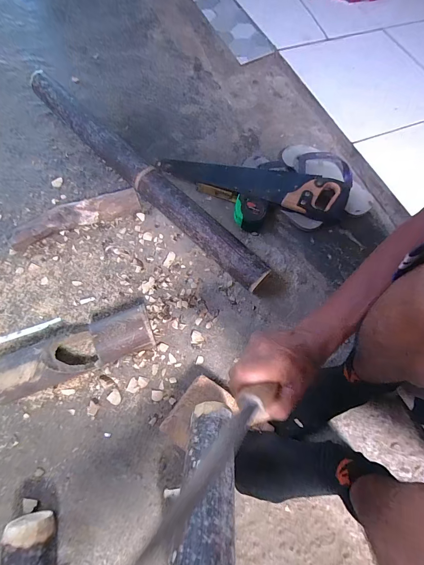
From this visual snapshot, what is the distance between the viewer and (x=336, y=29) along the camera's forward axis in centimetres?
84.8

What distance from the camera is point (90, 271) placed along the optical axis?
60.1 cm

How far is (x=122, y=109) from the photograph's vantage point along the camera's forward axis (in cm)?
77.0

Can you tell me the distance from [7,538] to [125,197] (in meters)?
0.59

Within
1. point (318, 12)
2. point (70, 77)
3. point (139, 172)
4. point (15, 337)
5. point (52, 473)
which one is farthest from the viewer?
point (318, 12)

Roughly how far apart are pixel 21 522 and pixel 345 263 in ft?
2.37

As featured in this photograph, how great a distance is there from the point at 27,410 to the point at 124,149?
563mm

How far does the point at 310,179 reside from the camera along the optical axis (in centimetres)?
67.7

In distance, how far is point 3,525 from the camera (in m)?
0.42

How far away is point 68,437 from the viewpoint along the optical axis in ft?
1.57

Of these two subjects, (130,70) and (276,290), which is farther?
(130,70)

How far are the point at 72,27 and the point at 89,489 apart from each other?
4.000ft

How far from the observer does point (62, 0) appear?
913 mm

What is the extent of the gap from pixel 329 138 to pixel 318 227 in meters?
0.26

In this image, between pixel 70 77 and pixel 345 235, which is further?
pixel 70 77

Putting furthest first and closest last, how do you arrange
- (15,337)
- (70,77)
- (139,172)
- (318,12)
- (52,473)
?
(318,12) > (70,77) > (139,172) > (15,337) > (52,473)

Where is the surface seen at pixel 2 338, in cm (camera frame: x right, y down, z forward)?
(-40.1, 10.6, 53.6)

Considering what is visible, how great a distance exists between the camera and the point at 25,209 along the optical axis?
2.084 feet

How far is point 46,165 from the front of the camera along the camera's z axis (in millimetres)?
684

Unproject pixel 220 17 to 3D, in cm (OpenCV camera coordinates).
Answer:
(2.6, -82.6, 87.3)

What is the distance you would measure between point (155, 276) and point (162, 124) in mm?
448

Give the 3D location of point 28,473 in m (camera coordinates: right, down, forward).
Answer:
(-0.298, 0.310, 0.455)
